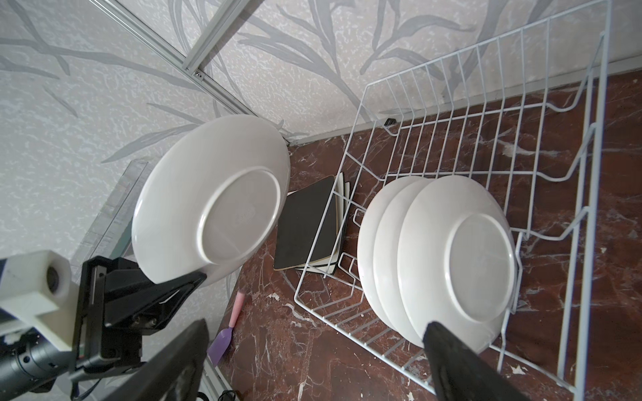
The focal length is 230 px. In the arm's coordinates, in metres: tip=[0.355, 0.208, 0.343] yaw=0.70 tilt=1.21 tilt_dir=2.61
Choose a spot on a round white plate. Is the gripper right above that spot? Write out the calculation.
Round white plate: at (455, 259)
Where the gripper would land: (477, 356)
Error right in the image ≈ 0.035 m (as if seen from straight overhead; perspective puts the point's pixel left of the landing spot)
Error up in the image ≈ 0.075 m
Image right, in the arm's axes = (cos(yaw), sin(yaw)) = (cos(0.70), sin(0.70)) = (0.765, 0.644)
Image up, in the arm's axes = (-sin(yaw), cos(yaw)) = (-0.644, 0.765)
Move = error right * image right + error up * image up = 0.035 * (0.765, 0.644) + 0.075 * (-0.644, 0.765) = (-0.022, 0.080) m
Goal = tip + move = (0.355, 0.208) + (-0.022, 0.080) = (0.333, 0.288) m
Length of the move = sqrt((-0.022)^2 + 0.080^2) = 0.083 m
Lined up (within 0.02 m)? 0.083 >= 0.02, so no
